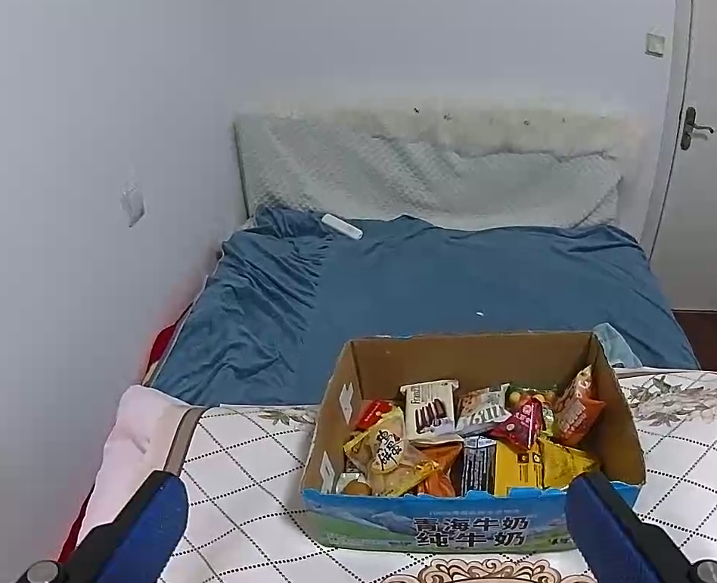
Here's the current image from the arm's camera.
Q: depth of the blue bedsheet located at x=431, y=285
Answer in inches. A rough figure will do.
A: Approximately 59 in.
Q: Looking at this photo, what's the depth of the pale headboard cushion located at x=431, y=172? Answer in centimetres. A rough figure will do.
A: Approximately 170 cm.
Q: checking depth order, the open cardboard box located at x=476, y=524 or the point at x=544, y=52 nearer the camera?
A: The open cardboard box located at x=476, y=524.
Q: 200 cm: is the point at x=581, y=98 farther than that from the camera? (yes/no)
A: No.
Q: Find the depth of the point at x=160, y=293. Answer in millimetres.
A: Approximately 1210 mm.
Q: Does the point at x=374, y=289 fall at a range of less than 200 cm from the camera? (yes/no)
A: Yes.
